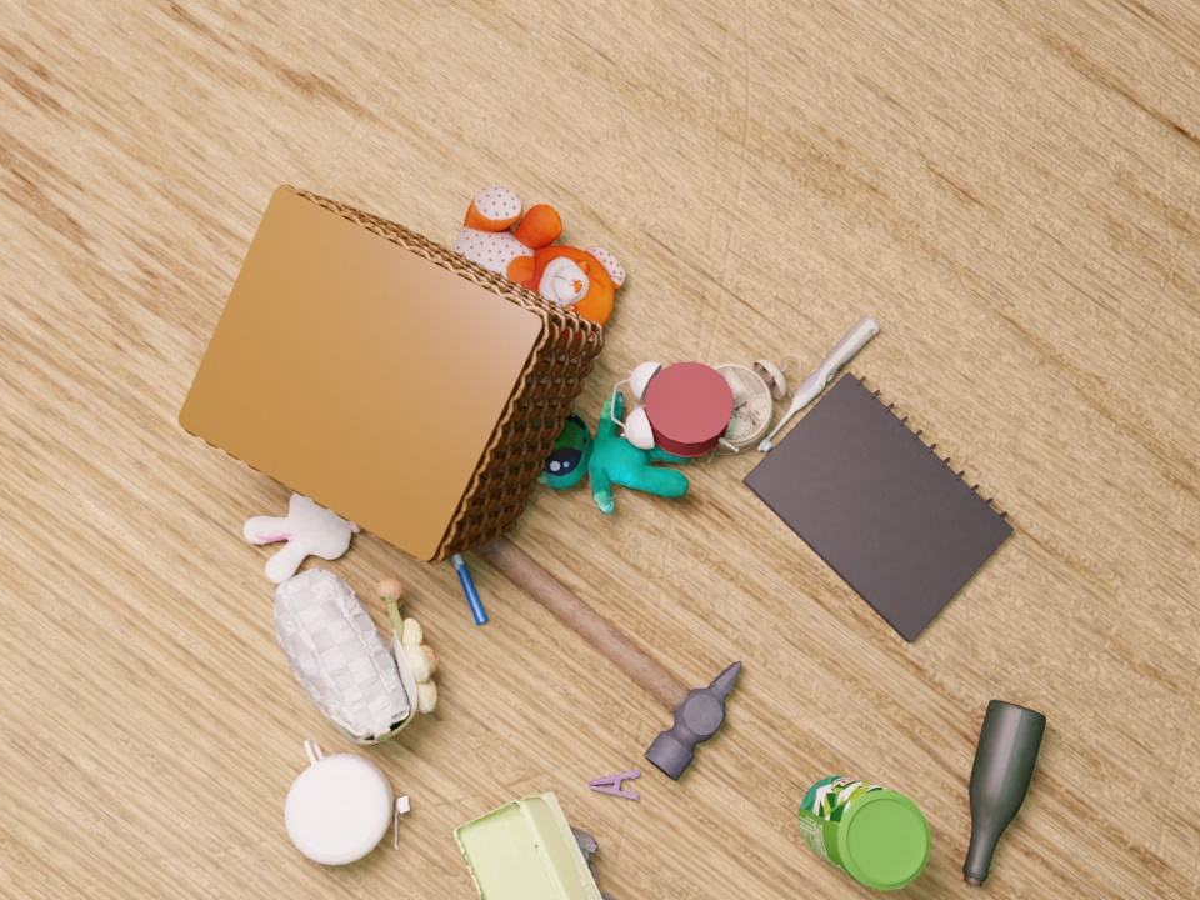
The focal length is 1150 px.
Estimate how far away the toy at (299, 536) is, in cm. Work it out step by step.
Edges: (268, 578), (360, 528)
Real span ≈ 10.1 cm
Span in the image = √((360 − 268)² + (578 − 528)²) = 105 px
Distance = focal length × real span ÷ span in the image = 1150 × 10.1 ÷ 105 = 110.6 cm
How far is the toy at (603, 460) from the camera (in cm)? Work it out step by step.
Edges: (562, 429), (688, 489)
Real span ≈ 13.6 cm
Span in the image = √((688 − 562)² + (489 − 429)²) = 140 px
Distance = focal length × real span ÷ span in the image = 1150 × 13.6 ÷ 140 = 111.7 cm
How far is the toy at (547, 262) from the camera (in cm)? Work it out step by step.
Edges: (466, 210), (618, 290)
Real span ≈ 16.9 cm
Span in the image = √((618 − 466)² + (290 − 210)²) = 172 px
Distance = focal length × real span ÷ span in the image = 1150 × 16.9 ÷ 172 = 113.0 cm
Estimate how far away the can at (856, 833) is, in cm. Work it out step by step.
Edges: (801, 833), (930, 833)
Real span ≈ 11.7 cm
Span in the image = 930 − 801 = 129 px
Distance = focal length × real span ÷ span in the image = 1150 × 11.7 ÷ 129 = 104.3 cm
